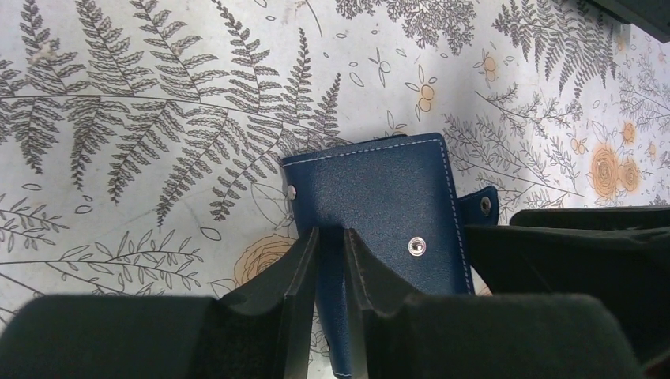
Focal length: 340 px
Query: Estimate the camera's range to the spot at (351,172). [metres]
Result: Roughly 0.155 m from the viewpoint.
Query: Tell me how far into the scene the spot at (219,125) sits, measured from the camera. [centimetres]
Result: The spot at (219,125) sits about 14.7 cm away.
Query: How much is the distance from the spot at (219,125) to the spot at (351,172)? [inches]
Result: It's about 2.4 in.
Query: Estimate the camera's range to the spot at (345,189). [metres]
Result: Around 0.155 m.
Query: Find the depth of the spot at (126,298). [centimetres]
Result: The spot at (126,298) sits about 3.3 cm away.
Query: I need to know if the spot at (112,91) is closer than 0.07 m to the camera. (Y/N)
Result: N.
